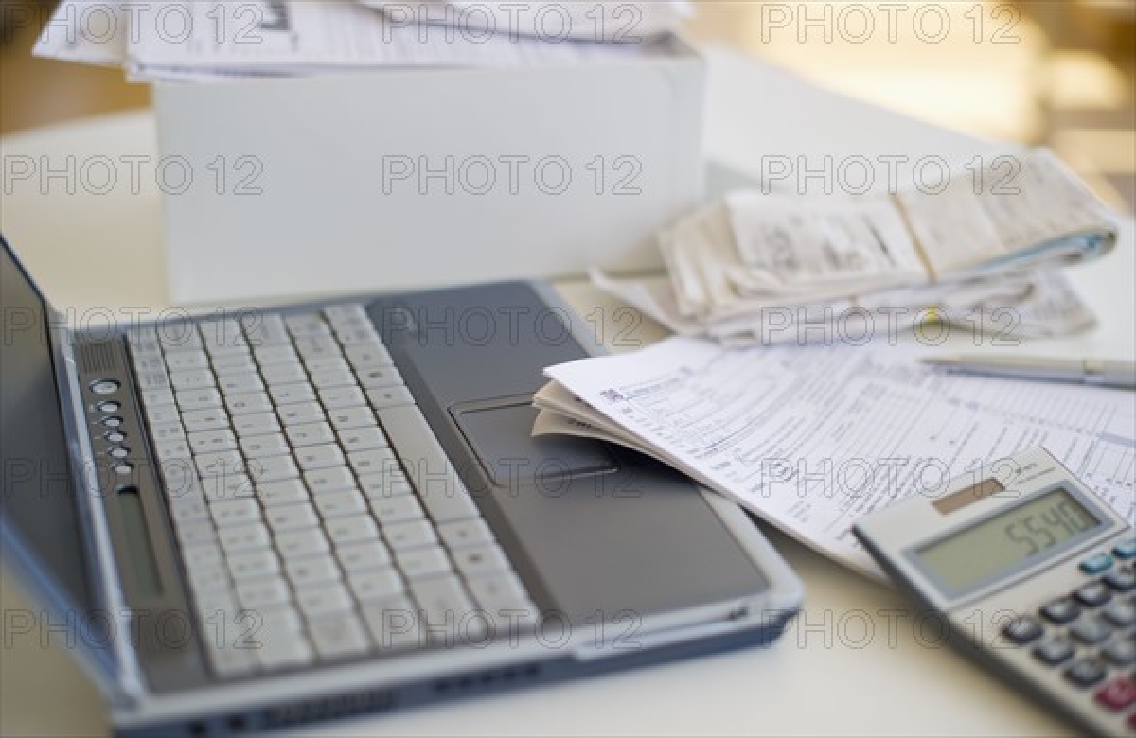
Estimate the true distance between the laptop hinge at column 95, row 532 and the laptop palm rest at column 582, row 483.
188 mm

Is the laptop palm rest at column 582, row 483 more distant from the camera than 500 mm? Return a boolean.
true

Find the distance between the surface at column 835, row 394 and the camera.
1011 mm

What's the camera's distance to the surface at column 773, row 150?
1227 mm

